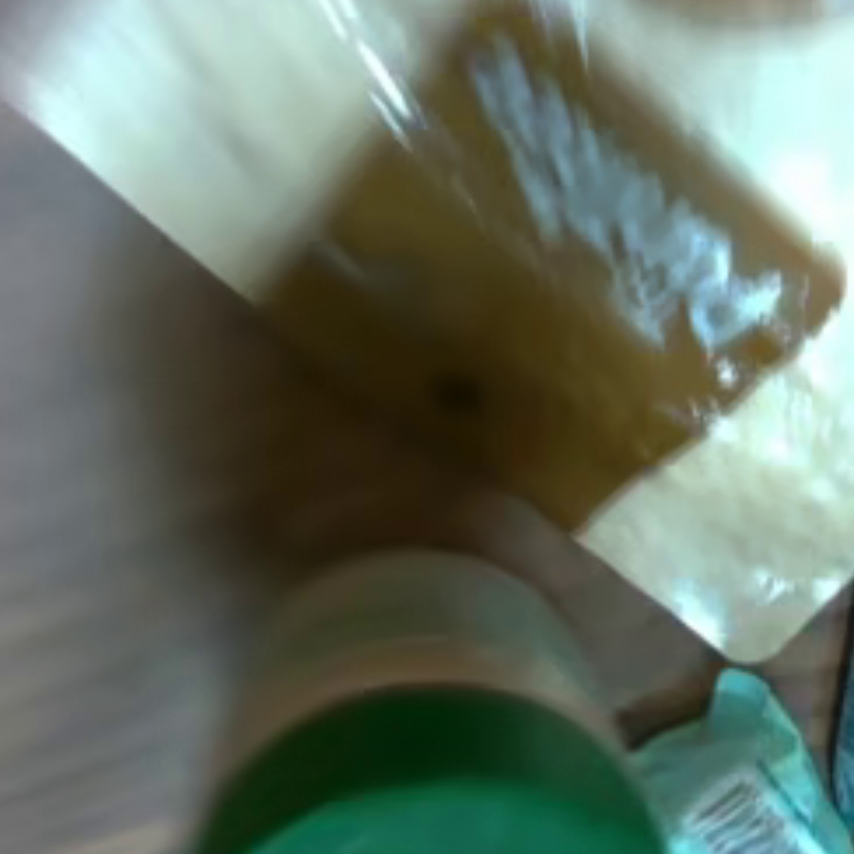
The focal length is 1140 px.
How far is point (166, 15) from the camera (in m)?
0.165
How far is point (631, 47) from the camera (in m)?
0.157
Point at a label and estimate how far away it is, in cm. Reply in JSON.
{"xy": [554, 292], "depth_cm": 17.4}
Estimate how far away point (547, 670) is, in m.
0.166
